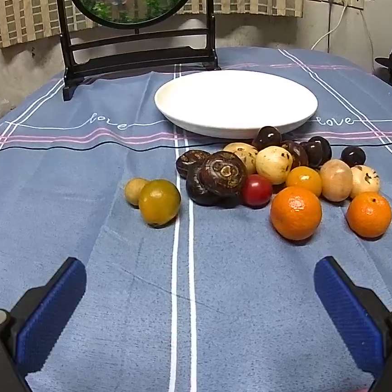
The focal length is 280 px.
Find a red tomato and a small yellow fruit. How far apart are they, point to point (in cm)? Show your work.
Red tomato: pixel (256, 191), depth ≈ 25.9 cm
Small yellow fruit: pixel (134, 191), depth ≈ 26.6 cm
Gap across the image ≈ 11.6 cm
Depth gap = 26.6 - 25.9 = 0.7 cm
Distance = √(gap across the image² + depth gap²) = √(11.6² + 0.7²) = 11.6 cm
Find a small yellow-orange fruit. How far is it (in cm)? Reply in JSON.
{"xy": [304, 181], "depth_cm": 25.2}
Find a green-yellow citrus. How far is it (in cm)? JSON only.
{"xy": [160, 203], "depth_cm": 24.3}
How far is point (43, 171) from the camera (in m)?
0.323
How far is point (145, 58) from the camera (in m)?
0.603
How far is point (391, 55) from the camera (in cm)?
106.8
